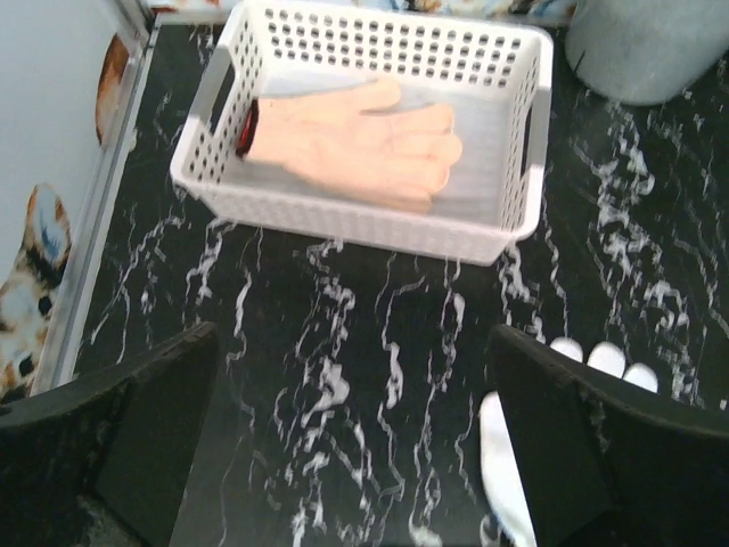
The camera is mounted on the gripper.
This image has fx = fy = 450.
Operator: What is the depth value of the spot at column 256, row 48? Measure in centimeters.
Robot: 45.9 cm
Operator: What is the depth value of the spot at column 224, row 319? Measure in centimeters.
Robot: 40.8 cm
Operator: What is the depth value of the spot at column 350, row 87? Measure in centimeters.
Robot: 48.0 cm
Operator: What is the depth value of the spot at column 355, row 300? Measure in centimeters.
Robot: 40.8 cm
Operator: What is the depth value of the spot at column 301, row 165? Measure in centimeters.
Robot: 43.5 cm
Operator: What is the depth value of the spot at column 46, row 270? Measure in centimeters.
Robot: 45.3 cm
